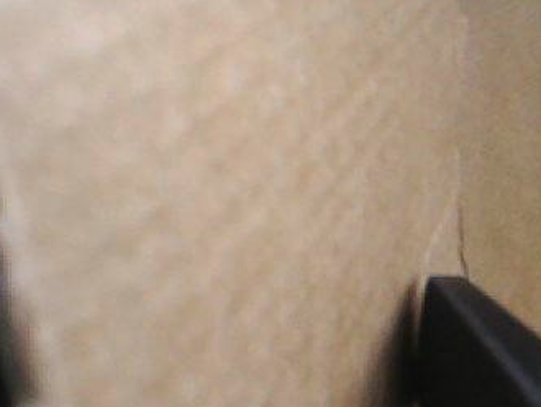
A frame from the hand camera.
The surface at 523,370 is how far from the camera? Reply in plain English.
The depth is 0.093 m.
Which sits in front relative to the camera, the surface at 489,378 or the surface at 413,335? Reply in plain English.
It's the surface at 489,378.
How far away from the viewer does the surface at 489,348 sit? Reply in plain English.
The depth is 0.098 m.
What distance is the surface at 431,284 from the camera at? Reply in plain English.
Somewhere near 0.116 m.
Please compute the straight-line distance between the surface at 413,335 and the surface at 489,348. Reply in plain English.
Roughly 0.034 m in a straight line.
